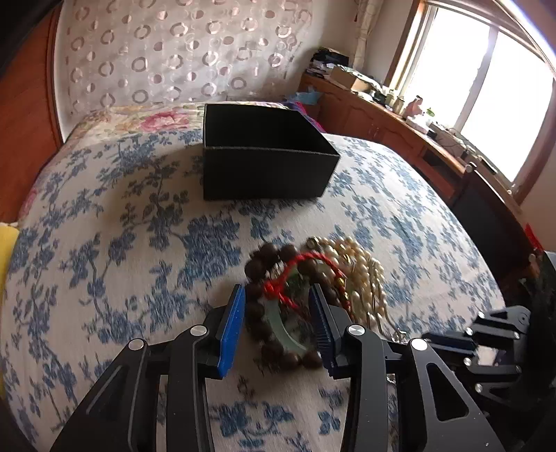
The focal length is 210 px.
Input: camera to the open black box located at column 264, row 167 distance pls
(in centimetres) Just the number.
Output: 17.5
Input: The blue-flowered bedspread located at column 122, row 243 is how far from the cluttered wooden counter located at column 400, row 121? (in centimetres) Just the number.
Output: 151.1
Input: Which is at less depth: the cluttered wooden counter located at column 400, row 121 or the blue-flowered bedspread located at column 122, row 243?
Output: blue-flowered bedspread
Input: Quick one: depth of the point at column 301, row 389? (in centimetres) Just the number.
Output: 10.9
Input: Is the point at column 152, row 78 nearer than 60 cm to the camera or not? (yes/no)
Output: No
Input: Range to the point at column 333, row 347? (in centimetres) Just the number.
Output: 7.0
